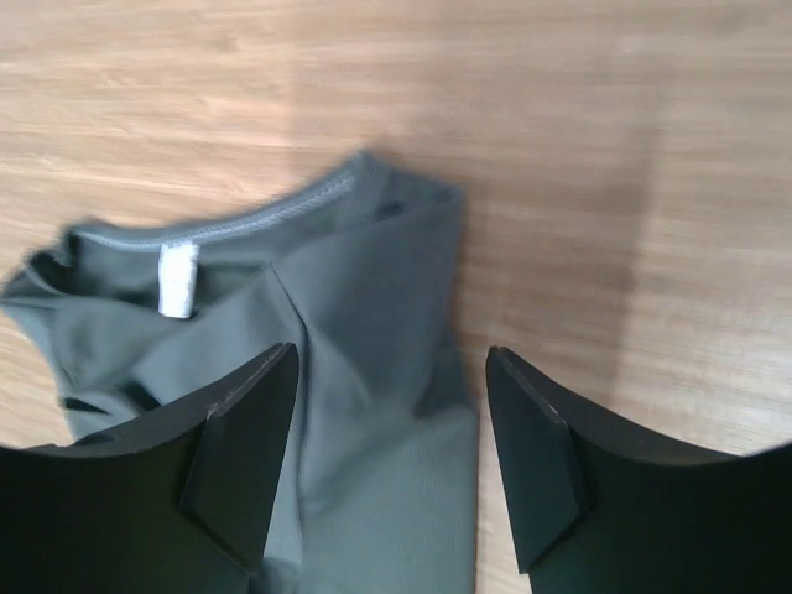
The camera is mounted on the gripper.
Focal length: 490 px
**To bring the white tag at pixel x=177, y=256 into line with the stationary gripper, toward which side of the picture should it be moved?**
right

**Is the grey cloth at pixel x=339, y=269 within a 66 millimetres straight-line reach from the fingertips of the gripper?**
yes

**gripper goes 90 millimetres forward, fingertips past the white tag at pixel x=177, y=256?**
yes

